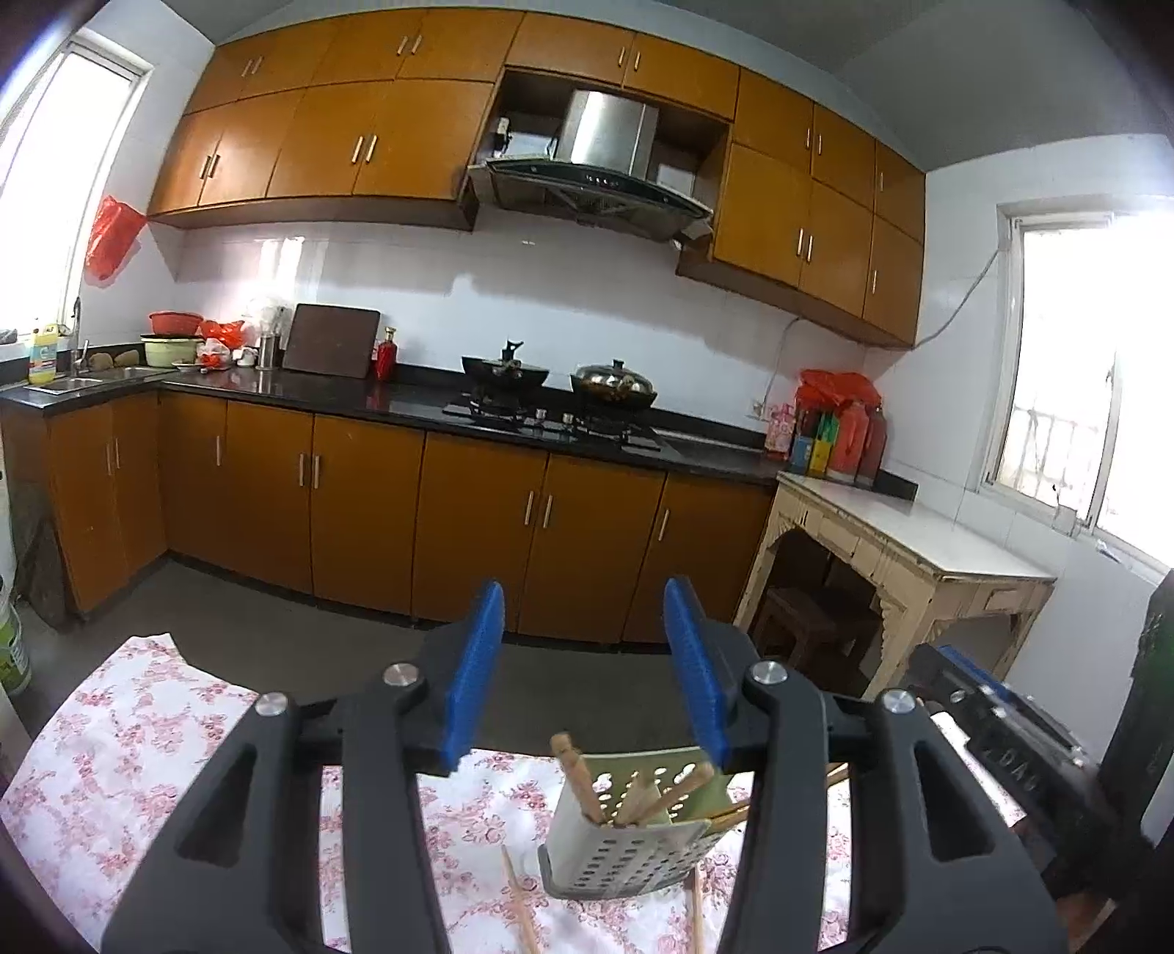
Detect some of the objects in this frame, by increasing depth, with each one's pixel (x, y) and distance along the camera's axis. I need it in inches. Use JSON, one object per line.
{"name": "white perforated plastic basket", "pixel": [580, 858], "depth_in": 8.7}
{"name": "white wooden table", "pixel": [928, 572], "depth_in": 28.9}
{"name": "wooden stool", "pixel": [825, 616], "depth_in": 47.4}
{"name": "stainless steel range hood", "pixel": [596, 174], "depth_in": 48.6}
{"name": "red plastic bag", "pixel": [231, 335], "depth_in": 58.2}
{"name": "black gas stove", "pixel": [497, 412], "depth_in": 58.7}
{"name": "brown cutting board", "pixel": [329, 340], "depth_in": 63.4}
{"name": "red bottle", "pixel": [387, 351], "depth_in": 65.1}
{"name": "red bottle", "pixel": [844, 464], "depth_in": 67.9}
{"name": "red bottle", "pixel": [875, 439], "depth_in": 68.4}
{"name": "red plastic bag", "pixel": [839, 390], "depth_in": 71.2}

